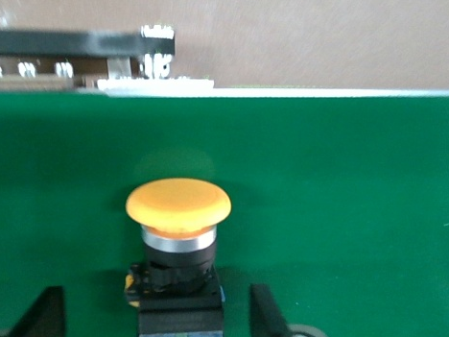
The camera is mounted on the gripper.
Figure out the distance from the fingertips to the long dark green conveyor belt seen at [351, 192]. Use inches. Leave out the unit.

3.8

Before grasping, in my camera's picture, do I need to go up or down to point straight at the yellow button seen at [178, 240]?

up

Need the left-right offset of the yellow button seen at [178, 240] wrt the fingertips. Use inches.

0.4 right

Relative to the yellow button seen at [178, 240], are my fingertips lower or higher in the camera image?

lower

